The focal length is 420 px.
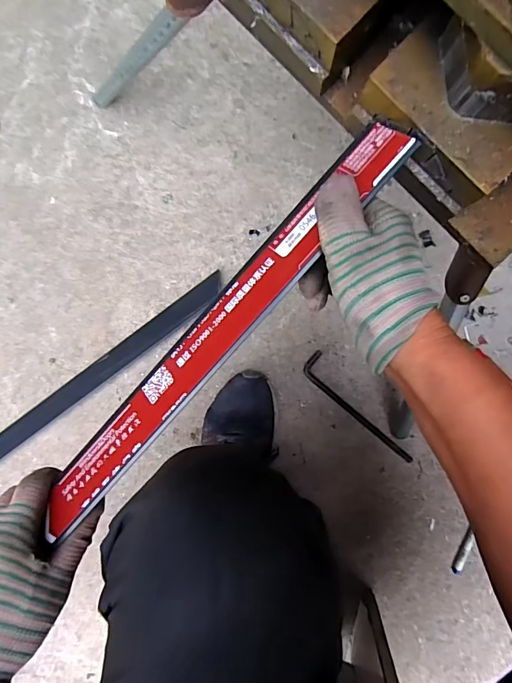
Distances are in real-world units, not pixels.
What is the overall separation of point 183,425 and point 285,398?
170 millimetres

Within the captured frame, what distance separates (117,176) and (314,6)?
18.69 inches

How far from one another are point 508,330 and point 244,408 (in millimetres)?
418

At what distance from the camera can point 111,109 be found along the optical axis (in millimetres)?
659

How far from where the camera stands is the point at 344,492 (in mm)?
672

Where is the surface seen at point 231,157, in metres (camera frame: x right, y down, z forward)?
(-0.040, -0.292, 0.658)

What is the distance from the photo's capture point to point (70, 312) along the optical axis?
674 millimetres

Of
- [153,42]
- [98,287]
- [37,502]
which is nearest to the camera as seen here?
[37,502]

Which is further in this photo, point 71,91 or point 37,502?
point 71,91

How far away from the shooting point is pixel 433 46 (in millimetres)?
273

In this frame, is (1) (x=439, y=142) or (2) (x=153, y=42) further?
(2) (x=153, y=42)

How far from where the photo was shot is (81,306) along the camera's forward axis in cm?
67.2

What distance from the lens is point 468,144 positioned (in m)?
0.28

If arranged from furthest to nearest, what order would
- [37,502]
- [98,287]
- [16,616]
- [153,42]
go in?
[98,287] → [153,42] → [37,502] → [16,616]

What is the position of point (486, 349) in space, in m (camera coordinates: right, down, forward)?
(0.349, 0.012, 0.650)

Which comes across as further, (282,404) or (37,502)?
(282,404)

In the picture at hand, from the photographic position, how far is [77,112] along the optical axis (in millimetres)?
664

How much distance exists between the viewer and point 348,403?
2.178ft

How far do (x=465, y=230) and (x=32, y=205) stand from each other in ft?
2.12

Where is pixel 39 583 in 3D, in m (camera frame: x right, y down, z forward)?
(-0.148, 0.165, 0.279)

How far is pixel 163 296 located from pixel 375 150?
44.2 centimetres

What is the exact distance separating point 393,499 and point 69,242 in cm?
66.2

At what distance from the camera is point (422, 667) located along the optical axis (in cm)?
67.1
